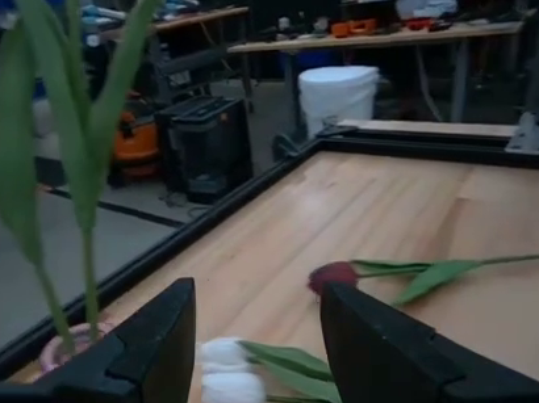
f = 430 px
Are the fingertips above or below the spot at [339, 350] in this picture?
above
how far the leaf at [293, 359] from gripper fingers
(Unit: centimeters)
24 cm
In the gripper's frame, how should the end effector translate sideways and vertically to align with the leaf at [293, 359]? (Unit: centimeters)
4 cm to the right, 15 cm down
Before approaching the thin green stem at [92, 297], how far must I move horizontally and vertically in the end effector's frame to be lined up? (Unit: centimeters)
7 cm to the left, 4 cm down
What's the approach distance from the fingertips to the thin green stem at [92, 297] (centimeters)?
7 cm
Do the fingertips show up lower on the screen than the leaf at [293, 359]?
no
